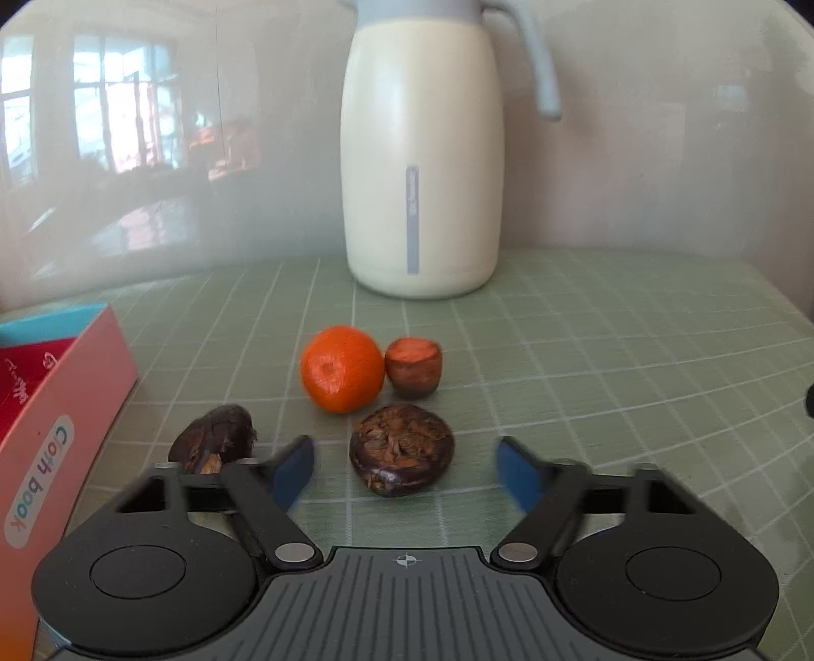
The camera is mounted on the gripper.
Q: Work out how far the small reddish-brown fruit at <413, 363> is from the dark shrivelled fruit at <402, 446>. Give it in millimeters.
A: Roughly 51 mm.
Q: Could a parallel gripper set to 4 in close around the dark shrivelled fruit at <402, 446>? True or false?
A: True.
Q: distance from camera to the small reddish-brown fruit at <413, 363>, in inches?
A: Roughly 7.1 in.
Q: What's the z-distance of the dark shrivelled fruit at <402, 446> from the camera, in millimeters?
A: Roughly 138 mm.
